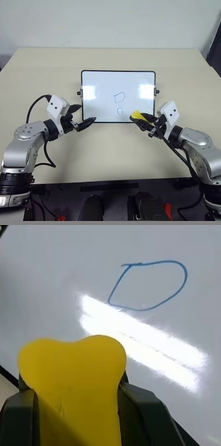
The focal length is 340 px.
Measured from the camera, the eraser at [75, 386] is 9.6 centimeters away.
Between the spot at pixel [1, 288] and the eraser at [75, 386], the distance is 19.1 centimeters.
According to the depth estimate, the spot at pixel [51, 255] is 25.5 centimeters from the camera.
